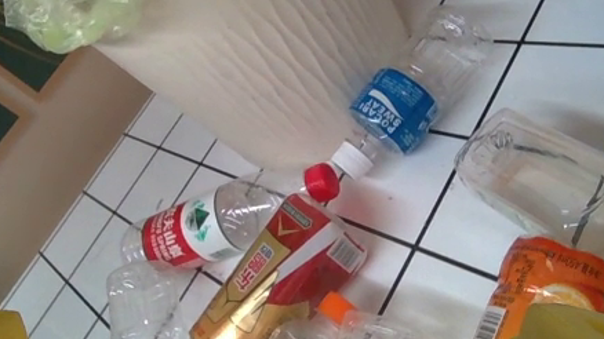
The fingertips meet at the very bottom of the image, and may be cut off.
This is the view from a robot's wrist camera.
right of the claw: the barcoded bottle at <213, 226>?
No
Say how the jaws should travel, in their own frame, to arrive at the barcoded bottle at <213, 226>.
Left 4.4 centimeters; down 21.0 centimeters; forward 32.1 centimeters
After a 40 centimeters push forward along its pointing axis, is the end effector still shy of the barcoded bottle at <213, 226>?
No
